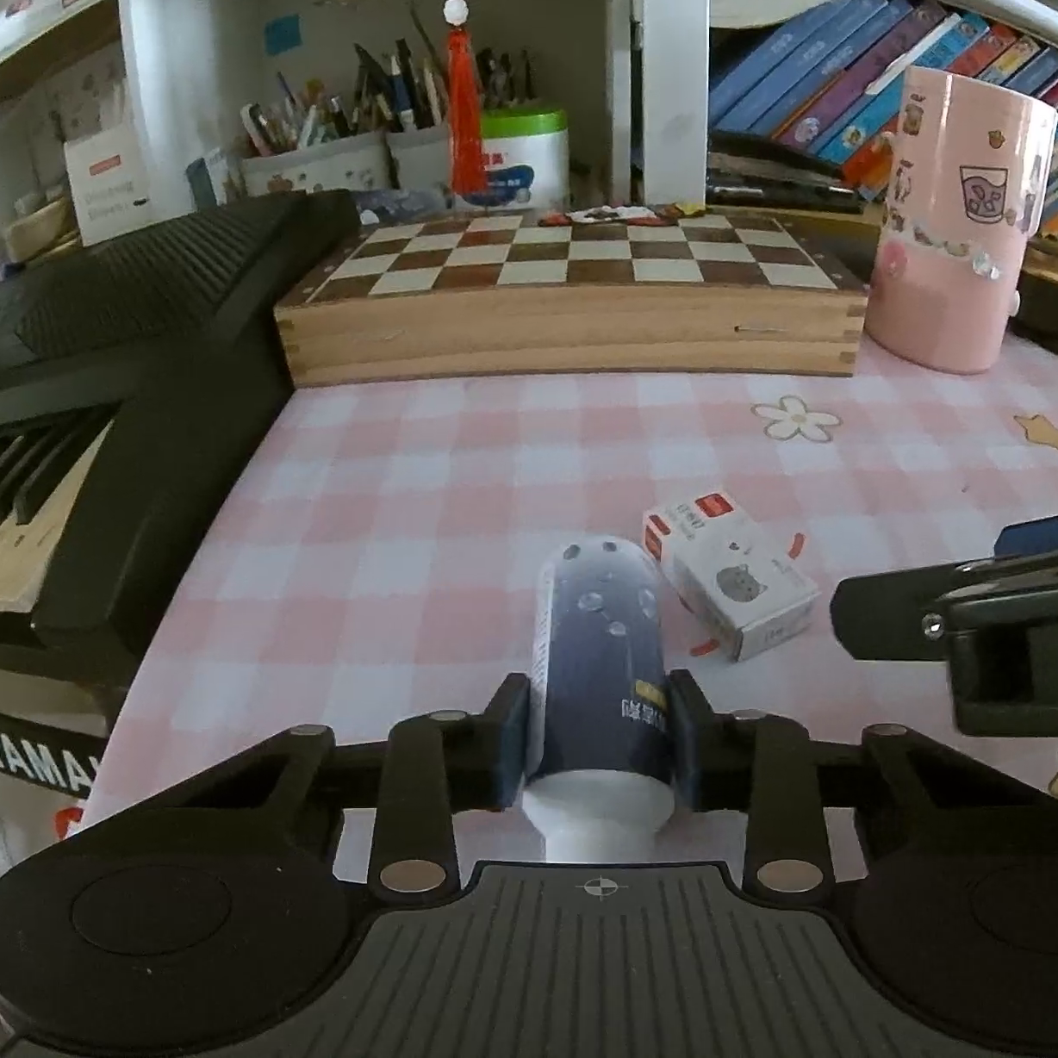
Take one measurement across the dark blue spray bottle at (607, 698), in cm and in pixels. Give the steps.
Physical span ~ 2.9 cm
Edges: (530, 698), (667, 698)
Span in the image = 667 - 530 = 137 px
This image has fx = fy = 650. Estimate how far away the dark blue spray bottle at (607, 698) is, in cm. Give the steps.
Depth = focal length * physical span / span in the image = 650 * 2.9 / 137 = 13.8 cm
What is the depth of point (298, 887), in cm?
5.5
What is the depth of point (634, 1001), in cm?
4.4
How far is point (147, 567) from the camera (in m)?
0.198
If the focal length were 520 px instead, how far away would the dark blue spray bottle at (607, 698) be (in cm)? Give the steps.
Depth = focal length * physical span / span in the image = 520 * 2.9 / 137 = 11.0 cm
